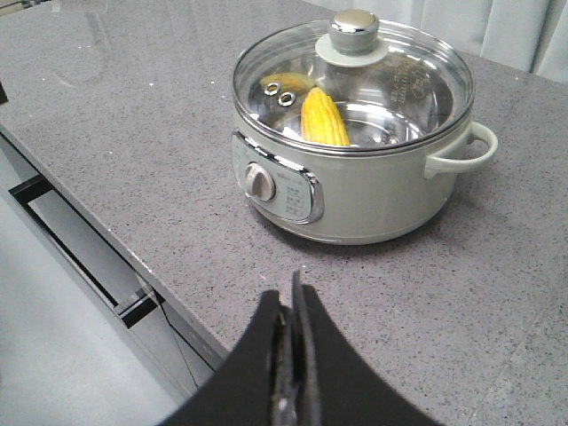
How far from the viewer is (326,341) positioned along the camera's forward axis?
0.09m

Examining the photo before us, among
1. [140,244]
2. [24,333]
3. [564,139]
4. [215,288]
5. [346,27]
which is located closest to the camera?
[346,27]

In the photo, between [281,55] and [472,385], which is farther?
[281,55]

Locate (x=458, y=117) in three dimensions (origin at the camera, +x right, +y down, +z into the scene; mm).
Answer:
(153, -74, 381)

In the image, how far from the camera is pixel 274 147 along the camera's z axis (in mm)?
385

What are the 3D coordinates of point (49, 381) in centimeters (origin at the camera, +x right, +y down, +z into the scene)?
(-61.4, 47.2, 116.6)

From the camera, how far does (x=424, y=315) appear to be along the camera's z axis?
0.40 m

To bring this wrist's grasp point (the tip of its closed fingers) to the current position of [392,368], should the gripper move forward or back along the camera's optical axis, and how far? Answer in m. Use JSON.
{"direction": "forward", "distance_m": 0.251}

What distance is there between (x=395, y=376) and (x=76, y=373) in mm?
1084

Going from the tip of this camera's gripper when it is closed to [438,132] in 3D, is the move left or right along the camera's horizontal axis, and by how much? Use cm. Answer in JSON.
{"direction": "right", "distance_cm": 12.9}

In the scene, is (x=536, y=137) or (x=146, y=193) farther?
(x=536, y=137)

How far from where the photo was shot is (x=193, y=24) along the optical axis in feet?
2.89

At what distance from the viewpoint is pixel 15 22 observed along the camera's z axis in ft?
3.04

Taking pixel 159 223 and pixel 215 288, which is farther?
pixel 159 223

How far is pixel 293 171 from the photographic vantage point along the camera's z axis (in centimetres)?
38.0

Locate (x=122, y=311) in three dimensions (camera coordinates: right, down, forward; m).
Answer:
(-0.247, 0.169, 0.681)

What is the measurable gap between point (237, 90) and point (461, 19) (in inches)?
18.98

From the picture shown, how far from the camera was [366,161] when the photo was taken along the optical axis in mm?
360

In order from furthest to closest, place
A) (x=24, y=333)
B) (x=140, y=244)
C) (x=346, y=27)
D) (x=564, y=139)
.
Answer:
1. (x=24, y=333)
2. (x=564, y=139)
3. (x=140, y=244)
4. (x=346, y=27)

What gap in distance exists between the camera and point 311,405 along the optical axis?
0.224 ft

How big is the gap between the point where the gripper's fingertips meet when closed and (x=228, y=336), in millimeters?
297

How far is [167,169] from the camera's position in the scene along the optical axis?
565mm

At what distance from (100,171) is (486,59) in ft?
2.06

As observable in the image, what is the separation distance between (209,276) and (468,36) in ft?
1.94

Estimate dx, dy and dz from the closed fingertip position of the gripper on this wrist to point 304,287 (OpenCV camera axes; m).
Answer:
(0.003, -0.009, 0.000)

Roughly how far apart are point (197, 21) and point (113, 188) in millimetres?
495

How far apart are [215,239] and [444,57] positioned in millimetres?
307
